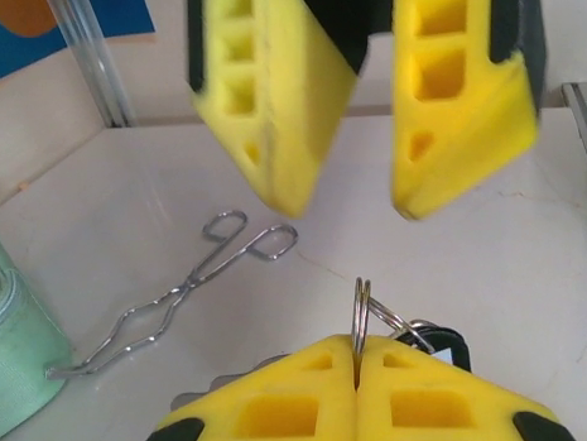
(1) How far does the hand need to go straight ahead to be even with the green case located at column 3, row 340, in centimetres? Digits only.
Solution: 16.8
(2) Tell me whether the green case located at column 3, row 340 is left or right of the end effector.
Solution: left
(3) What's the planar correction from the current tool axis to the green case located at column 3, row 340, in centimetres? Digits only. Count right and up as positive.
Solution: -22.5, -15.7
